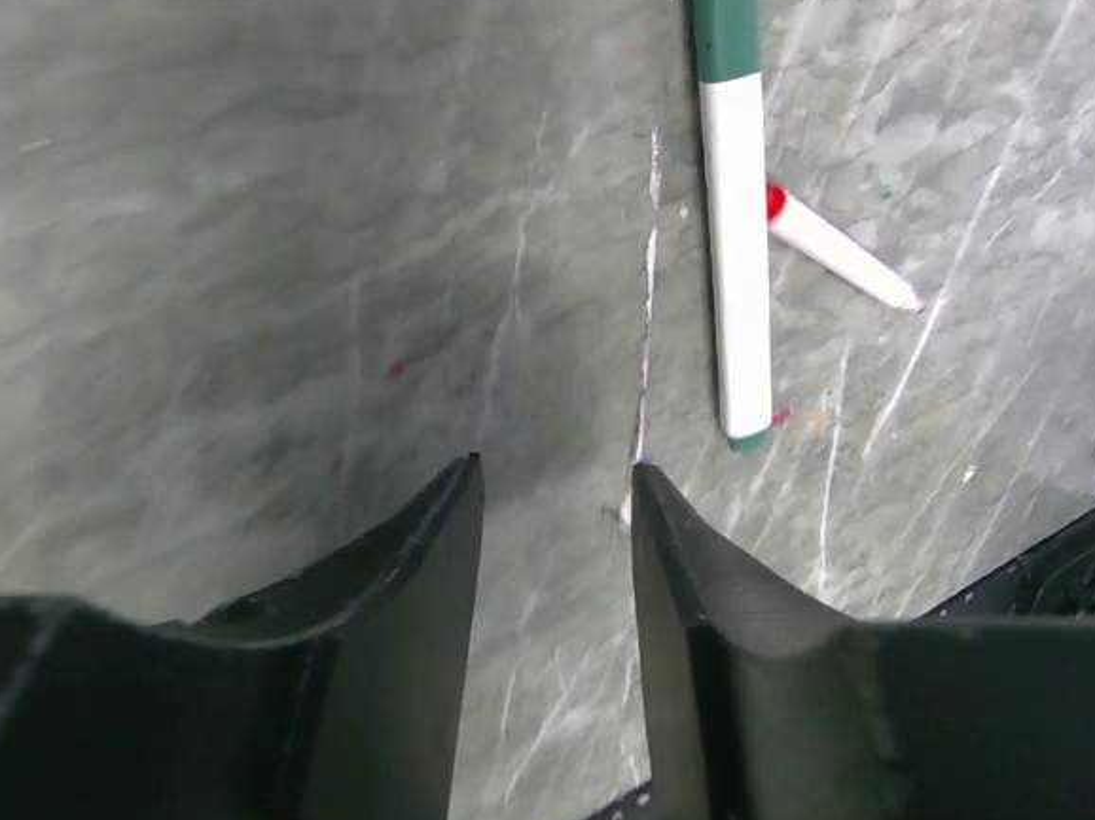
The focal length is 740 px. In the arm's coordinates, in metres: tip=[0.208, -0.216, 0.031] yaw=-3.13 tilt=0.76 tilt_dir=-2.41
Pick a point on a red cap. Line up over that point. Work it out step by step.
Red cap: at (777, 196)
Going straight down, the gripper lands at: (513, 442)
Gap right in the picture ≈ 0.068 m
Gap up in the picture ≈ 0.048 m
Picture right, in the arm's axes = (cos(yaw), sin(yaw)) = (cos(-3.13), sin(-3.13)) = (-1.000, -0.012)
Picture up, in the arm's axes = (-sin(yaw), cos(yaw)) = (0.012, -1.000)
Move = gap right × picture right + gap up × picture up = 0.068 × (-1.000, -0.012) + 0.048 × (0.012, -1.000) = (-0.067, -0.049) m
Goal = tip + move = (0.208, -0.216) + (-0.067, -0.049) = (0.141, -0.265) m
Length of the move = √((-0.067)² + (-0.049)²) = 0.083 m
Lined up before the move (within 0.02 m)? 0.083 ≥ 0.02, so no
